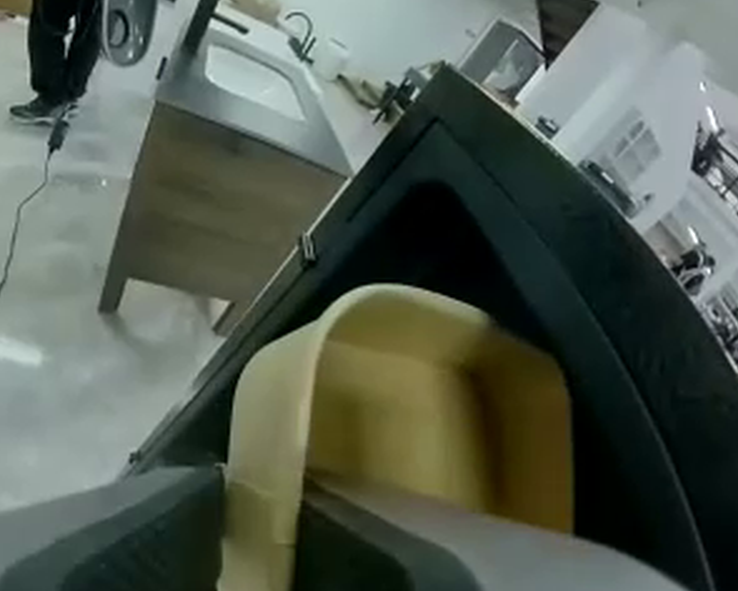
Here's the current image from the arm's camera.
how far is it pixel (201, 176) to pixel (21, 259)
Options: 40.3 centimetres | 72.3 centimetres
72.3 centimetres
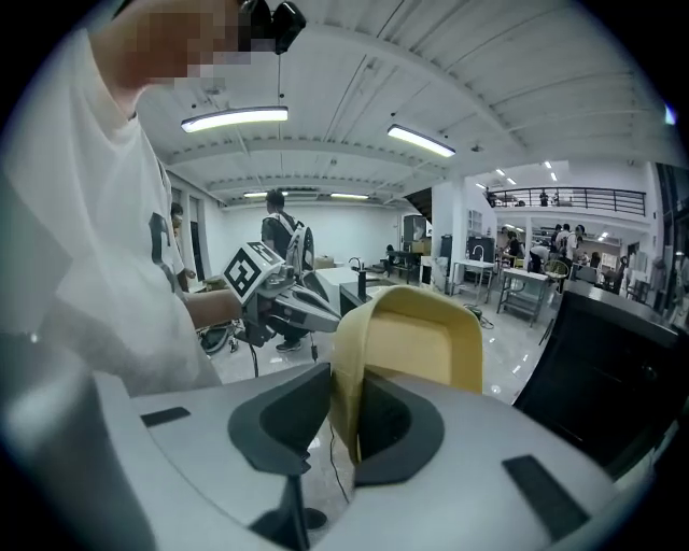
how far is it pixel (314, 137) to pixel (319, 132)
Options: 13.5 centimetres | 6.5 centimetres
13.5 centimetres
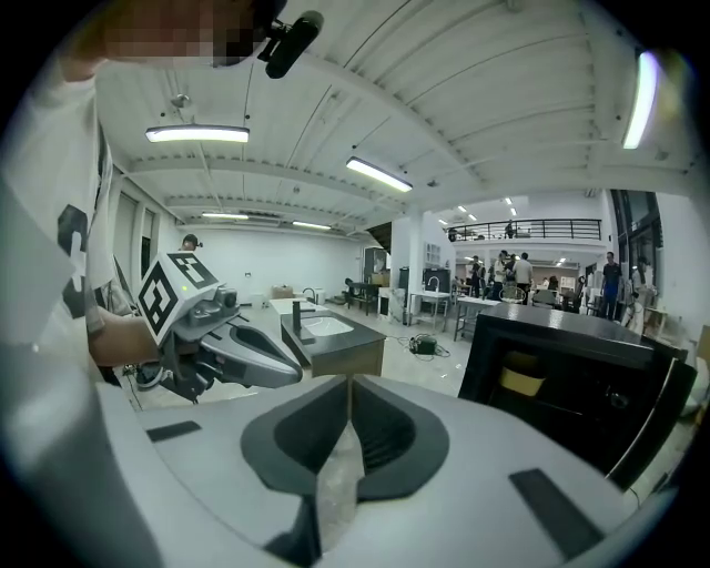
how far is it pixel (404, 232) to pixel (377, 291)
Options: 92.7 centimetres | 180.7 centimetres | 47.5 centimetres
180.7 centimetres
